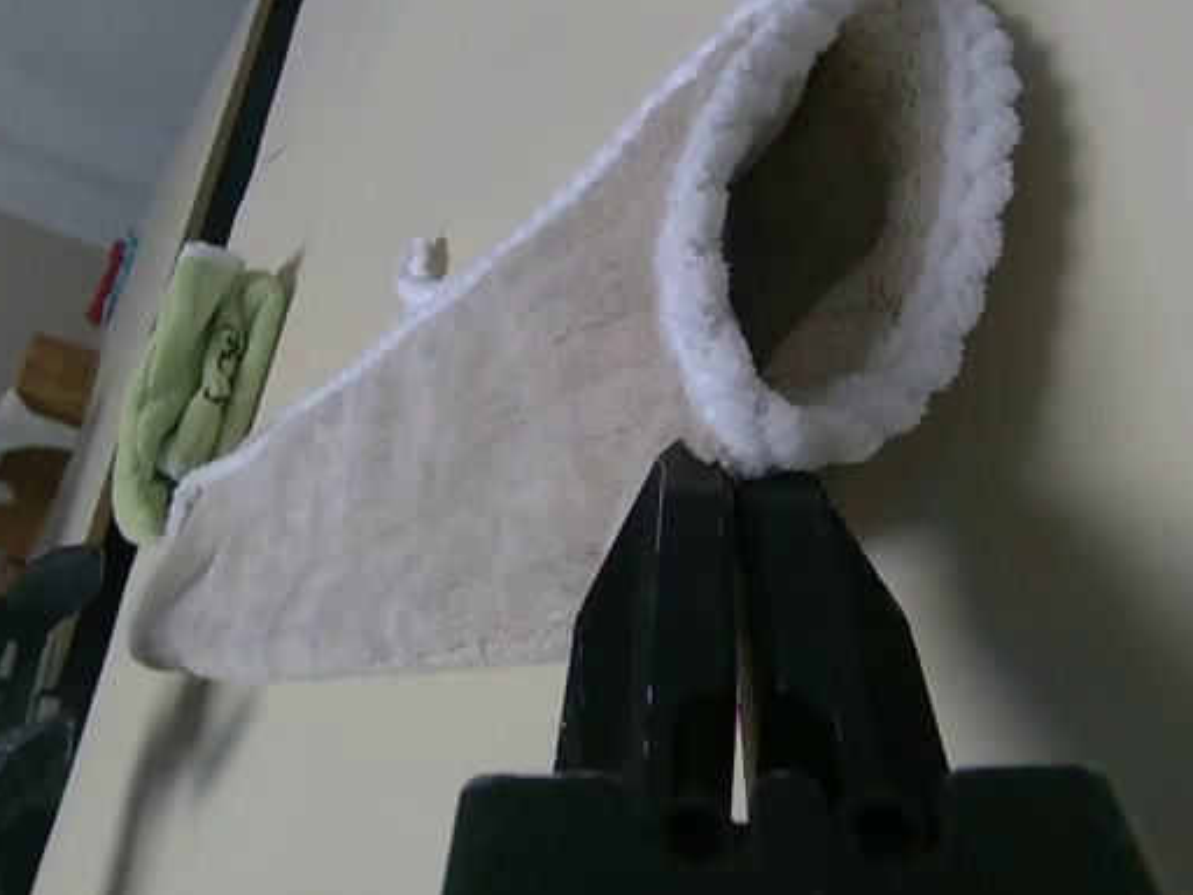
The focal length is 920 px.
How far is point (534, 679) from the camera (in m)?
0.197
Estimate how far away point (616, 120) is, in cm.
26.2
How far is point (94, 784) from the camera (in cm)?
62.9
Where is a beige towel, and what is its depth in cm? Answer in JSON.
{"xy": [788, 217], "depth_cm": 15.6}
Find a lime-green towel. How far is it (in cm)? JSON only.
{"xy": [199, 385], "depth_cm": 53.3}
